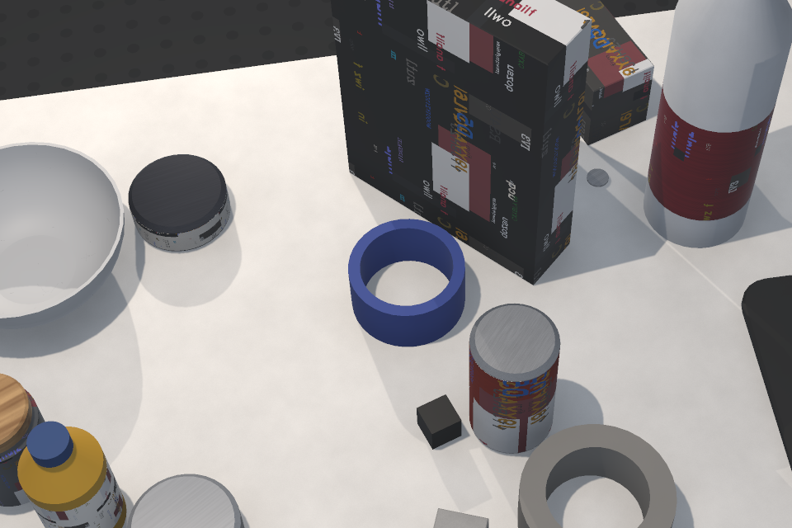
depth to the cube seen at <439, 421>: 1.14 m
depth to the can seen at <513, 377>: 1.05 m
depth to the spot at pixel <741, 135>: 1.13 m
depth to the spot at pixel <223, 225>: 1.27 m
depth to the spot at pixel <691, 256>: 1.25 m
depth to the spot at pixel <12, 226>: 1.28 m
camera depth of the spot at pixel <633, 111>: 1.31 m
